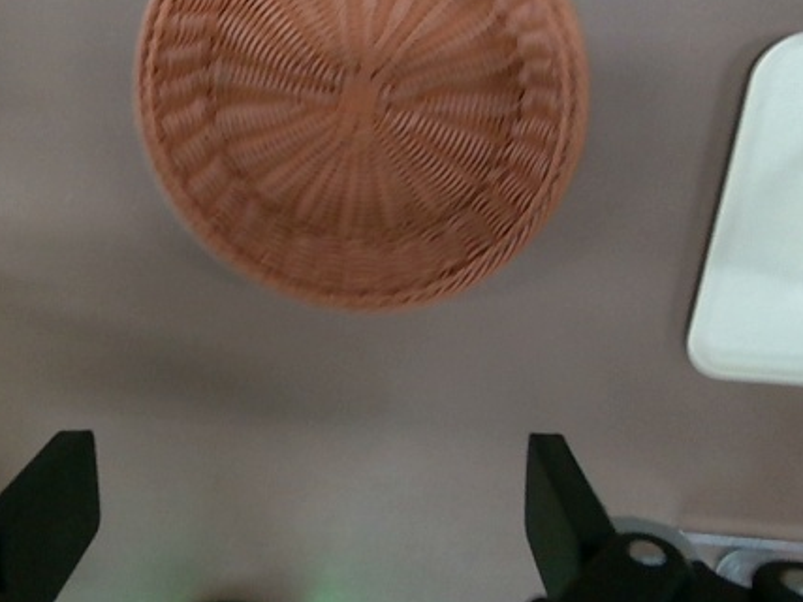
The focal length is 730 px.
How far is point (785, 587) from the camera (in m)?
0.094
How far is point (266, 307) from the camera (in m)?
0.591
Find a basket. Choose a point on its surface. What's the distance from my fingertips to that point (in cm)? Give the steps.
Where the fingertips would meet: at (317, 445), depth ~ 16.3 cm
Basket: at (363, 68), depth ~ 50.4 cm
Ahead = object depth - fingertip depth = 50.4 - 16.3 = 34.1 cm
Right of the fingertips ~ 0.7 cm
Down from the fingertips ~ -15.1 cm
Straight-line distance = sqrt(ahead**2 + right**2 + down**2) = sqrt(34.1**2 + 0.7**2 + (-15.1)**2) = 37.3 cm
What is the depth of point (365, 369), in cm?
60.4
